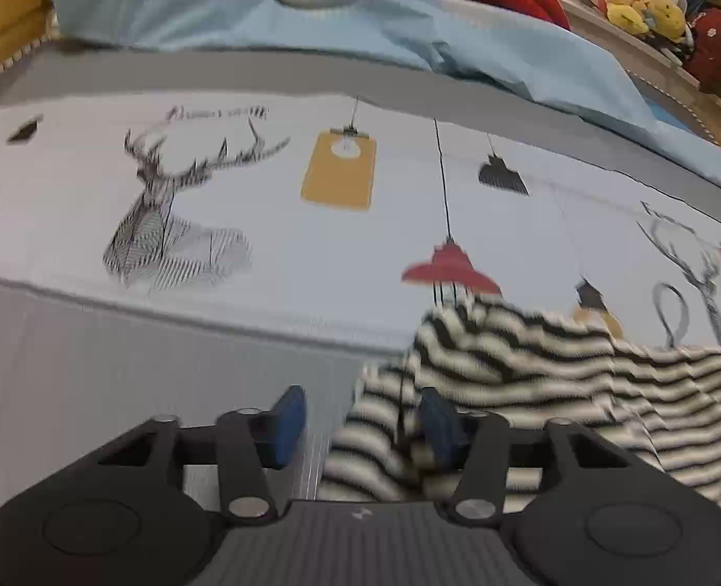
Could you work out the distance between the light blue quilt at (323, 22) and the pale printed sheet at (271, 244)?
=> roughly 48.2cm
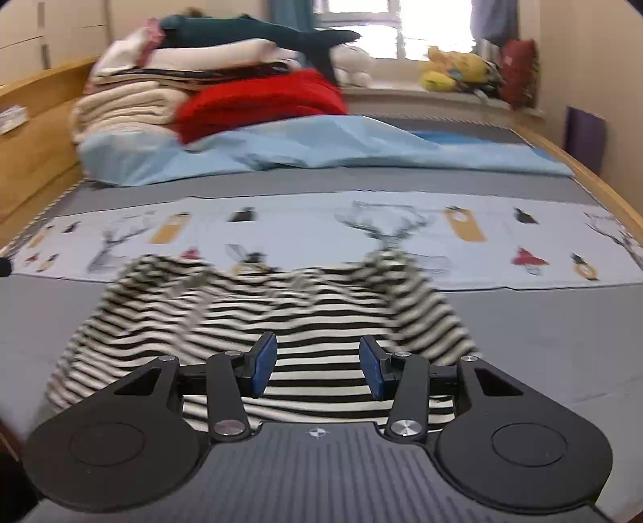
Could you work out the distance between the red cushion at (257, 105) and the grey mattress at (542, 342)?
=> roughly 91.7cm
